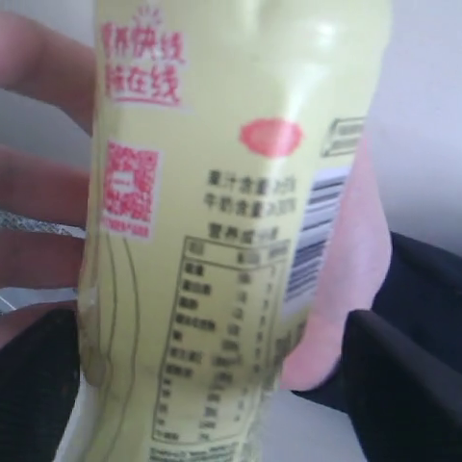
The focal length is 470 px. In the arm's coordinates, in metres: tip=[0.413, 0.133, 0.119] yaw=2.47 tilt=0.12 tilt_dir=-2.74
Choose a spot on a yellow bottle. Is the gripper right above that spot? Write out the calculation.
Yellow bottle: at (233, 101)
Going straight down, the gripper lands at: (207, 338)
Error right in the picture ≈ 0.000 m
Error up in the picture ≈ 0.059 m
Picture right, in the arm's axes = (cos(yaw), sin(yaw)) = (cos(2.47), sin(2.47)) = (-0.783, 0.622)
Picture up, in the arm's axes = (-sin(yaw), cos(yaw)) = (-0.622, -0.783)
Move = error right * picture right + error up * picture up = 0.000 * (-0.783, 0.622) + 0.059 * (-0.622, -0.783) = (-0.037, -0.046) m
New position = tip + move = (0.413, 0.133) + (-0.037, -0.046) = (0.376, 0.087) m
Distance to move = sqrt((-0.037)^2 + (-0.046)^2) = 0.059 m
Lined up (within 0.02 m)? 0.059 >= 0.02, so no
